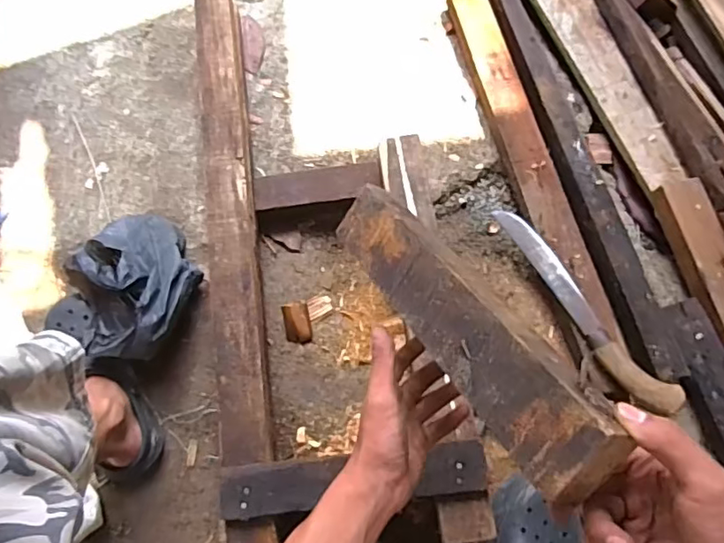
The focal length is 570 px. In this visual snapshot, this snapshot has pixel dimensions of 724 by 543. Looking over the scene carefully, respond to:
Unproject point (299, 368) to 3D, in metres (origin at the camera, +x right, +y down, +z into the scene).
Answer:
(-0.095, 0.147, 0.858)

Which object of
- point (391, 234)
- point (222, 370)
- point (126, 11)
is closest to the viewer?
point (391, 234)

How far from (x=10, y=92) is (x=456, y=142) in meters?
0.82

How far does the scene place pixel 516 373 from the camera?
0.38 m

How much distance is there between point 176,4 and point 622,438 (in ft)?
3.62

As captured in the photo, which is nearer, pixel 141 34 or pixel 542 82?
pixel 542 82

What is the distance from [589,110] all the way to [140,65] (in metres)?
0.81

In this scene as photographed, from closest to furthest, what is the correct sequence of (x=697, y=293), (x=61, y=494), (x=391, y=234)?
1. (x=61, y=494)
2. (x=391, y=234)
3. (x=697, y=293)

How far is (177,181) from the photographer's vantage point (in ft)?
3.12

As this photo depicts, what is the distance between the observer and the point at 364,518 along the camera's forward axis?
424 mm

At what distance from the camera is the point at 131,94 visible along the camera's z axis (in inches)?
39.79

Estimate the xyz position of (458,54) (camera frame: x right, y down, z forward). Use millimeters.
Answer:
(173, -391, 1029)

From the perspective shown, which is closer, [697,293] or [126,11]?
[697,293]

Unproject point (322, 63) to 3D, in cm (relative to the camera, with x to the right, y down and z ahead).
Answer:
(-7.4, -38.6, 104.4)

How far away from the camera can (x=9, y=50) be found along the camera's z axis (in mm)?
1040

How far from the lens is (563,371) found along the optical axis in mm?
374

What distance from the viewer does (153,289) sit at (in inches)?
30.76

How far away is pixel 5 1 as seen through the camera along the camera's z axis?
107.5 cm

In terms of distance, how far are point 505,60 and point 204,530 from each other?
0.89 m

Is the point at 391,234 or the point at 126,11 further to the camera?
the point at 126,11

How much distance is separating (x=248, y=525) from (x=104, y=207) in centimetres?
57.3

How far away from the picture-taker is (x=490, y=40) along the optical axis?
3.266 ft

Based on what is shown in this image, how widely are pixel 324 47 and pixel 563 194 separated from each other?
51.0cm
